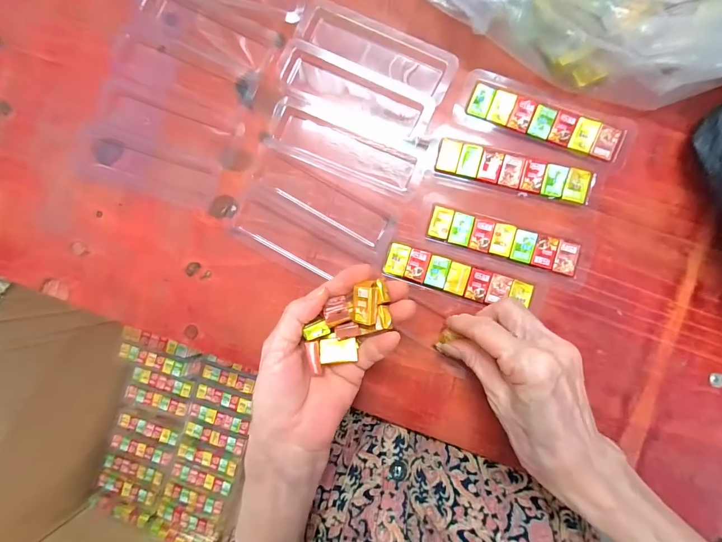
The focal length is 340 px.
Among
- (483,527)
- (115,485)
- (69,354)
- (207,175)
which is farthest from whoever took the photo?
(115,485)

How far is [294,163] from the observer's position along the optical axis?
0.30 meters

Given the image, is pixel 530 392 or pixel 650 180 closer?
pixel 530 392

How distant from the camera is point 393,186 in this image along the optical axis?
11.40 inches

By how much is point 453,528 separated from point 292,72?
39.5 centimetres

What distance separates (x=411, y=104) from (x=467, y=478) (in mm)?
318

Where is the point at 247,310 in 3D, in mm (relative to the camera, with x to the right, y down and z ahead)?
(-101, 35, 302)

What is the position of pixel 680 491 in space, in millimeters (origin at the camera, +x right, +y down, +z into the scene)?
(248, 171, 264)

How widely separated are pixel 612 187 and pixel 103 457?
35.98 inches

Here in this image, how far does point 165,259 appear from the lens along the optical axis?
1.016ft

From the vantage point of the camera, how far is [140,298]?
1.030 ft

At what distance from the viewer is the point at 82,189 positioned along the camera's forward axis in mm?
323

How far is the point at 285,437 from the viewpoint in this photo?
0.704ft

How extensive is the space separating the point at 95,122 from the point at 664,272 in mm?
511

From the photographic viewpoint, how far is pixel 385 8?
29.7cm

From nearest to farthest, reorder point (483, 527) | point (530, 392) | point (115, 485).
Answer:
point (530, 392) < point (483, 527) < point (115, 485)

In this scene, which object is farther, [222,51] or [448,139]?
[222,51]

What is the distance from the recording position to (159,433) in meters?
0.66

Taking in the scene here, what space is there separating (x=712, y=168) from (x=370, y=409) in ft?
1.02

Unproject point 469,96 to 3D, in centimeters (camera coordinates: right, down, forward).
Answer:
(8.9, -14.3, 27.9)

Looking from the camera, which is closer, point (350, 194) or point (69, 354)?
point (350, 194)

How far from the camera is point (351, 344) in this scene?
0.781ft

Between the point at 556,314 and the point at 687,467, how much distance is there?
15.3 cm
